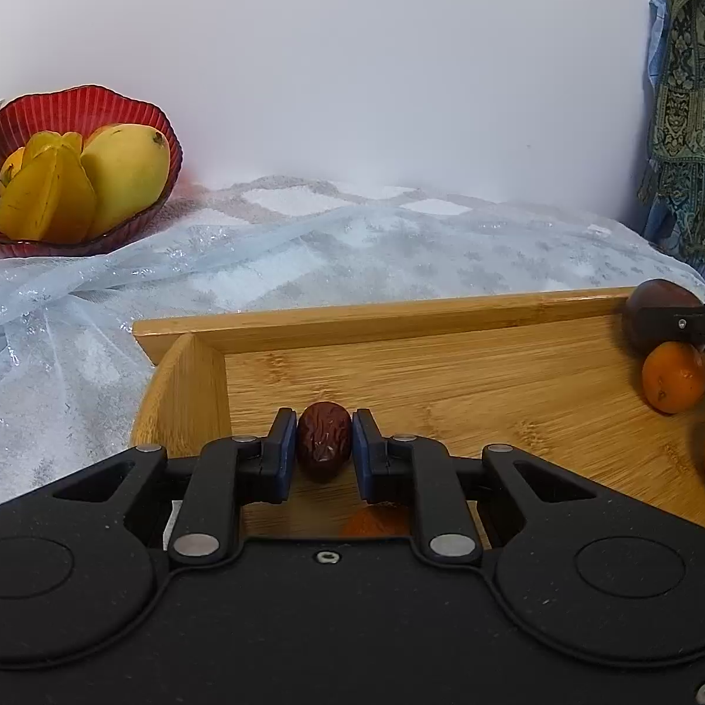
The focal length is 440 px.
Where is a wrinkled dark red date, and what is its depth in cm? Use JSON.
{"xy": [325, 451], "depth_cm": 14.3}
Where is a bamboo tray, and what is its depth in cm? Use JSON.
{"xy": [388, 319], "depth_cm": 21.6}
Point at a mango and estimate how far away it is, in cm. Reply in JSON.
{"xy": [127, 170], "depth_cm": 28.9}
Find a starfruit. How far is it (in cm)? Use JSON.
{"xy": [48, 196], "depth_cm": 24.8}
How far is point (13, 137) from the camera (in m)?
0.310
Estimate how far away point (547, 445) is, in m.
0.174
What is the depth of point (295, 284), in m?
0.278
